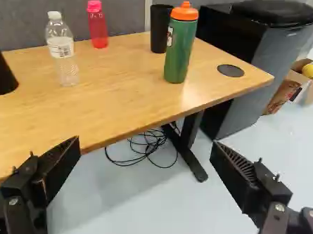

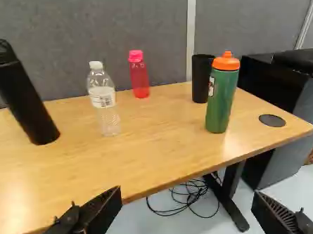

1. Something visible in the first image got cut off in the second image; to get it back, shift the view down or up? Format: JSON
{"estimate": "down"}
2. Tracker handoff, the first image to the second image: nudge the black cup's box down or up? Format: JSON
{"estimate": "down"}
